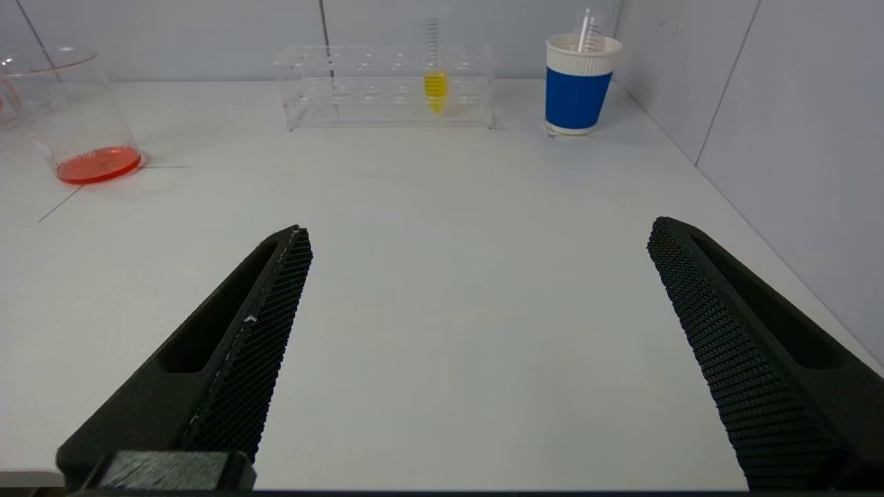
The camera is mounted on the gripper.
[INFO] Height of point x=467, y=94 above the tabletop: 2.8 cm
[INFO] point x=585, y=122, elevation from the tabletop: 1.7 cm
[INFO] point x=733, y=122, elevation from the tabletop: 5.7 cm
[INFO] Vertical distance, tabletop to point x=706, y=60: 8.9 cm
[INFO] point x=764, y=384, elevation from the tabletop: 14.6 cm
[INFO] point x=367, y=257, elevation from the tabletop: 0.0 cm
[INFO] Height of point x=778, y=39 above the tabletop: 12.7 cm
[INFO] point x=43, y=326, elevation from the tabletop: 0.0 cm
